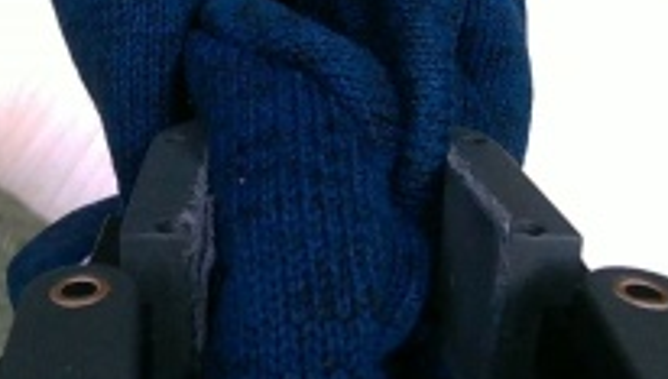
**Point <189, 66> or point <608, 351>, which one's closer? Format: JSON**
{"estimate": "point <608, 351>"}

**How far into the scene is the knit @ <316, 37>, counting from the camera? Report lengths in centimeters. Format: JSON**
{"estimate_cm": 9.3}

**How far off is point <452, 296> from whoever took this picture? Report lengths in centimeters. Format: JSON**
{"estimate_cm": 9.3}

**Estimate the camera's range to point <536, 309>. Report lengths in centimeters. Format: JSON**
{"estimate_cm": 8.0}

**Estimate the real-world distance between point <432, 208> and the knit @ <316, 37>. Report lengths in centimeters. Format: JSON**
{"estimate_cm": 2.8}

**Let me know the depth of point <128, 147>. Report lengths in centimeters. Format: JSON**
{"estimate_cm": 10.2}

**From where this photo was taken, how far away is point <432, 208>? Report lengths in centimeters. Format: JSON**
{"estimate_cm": 9.7}

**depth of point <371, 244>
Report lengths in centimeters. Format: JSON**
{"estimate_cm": 8.6}

